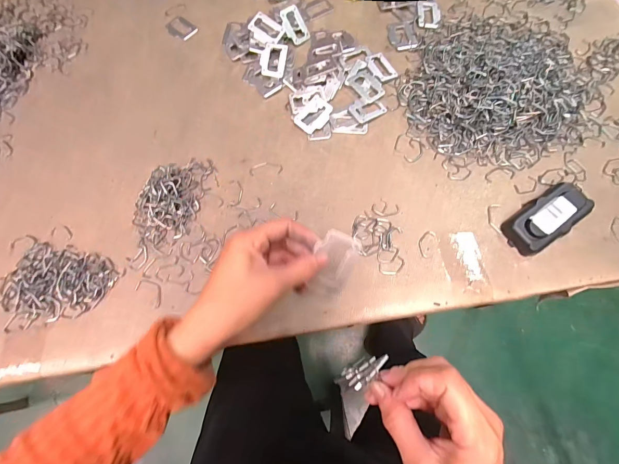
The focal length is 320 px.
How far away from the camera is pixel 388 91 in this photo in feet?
1.546

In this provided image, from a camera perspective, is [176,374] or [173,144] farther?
[173,144]

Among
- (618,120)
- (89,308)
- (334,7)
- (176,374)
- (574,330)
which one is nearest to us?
(176,374)

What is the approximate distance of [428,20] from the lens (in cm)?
51.4

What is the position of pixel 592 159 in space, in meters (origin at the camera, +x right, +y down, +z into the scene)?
(0.378, -0.097, 0.422)

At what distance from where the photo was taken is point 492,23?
20.00 inches

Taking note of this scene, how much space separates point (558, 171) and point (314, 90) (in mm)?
349

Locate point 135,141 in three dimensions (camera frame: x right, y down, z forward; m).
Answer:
(-0.250, -0.131, 0.461)

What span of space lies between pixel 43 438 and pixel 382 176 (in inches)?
16.11

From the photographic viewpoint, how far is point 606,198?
40.2 cm

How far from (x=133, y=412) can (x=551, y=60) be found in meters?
0.666

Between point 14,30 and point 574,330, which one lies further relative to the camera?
point 574,330

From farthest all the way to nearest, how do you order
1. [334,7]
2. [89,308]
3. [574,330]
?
[574,330] → [334,7] → [89,308]

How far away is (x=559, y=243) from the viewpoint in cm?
38.6

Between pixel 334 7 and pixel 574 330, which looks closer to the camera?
pixel 334 7

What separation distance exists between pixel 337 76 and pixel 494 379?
3.694 ft

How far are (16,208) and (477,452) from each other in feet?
1.895

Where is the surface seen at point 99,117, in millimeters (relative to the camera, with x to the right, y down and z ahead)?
(-311, -170, 476)

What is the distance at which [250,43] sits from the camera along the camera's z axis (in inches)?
19.23

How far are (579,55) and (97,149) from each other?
0.731 meters

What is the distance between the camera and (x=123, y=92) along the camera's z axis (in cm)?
49.1

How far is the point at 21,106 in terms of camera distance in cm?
50.5

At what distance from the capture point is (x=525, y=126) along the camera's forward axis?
427mm
